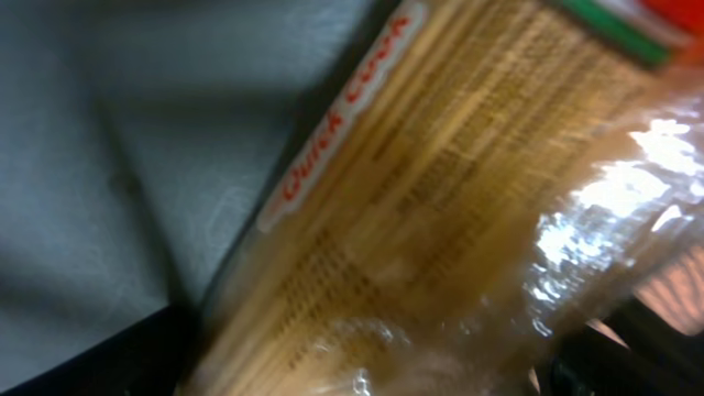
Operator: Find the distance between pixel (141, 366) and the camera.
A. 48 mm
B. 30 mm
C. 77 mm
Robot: C. 77 mm
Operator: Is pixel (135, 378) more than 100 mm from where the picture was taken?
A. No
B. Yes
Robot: A. No
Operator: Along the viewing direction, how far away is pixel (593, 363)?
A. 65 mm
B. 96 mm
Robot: A. 65 mm
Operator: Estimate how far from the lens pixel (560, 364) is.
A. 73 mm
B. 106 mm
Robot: A. 73 mm
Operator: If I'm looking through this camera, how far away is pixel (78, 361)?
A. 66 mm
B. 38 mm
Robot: A. 66 mm
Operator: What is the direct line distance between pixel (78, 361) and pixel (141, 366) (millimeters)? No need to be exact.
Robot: 14 mm
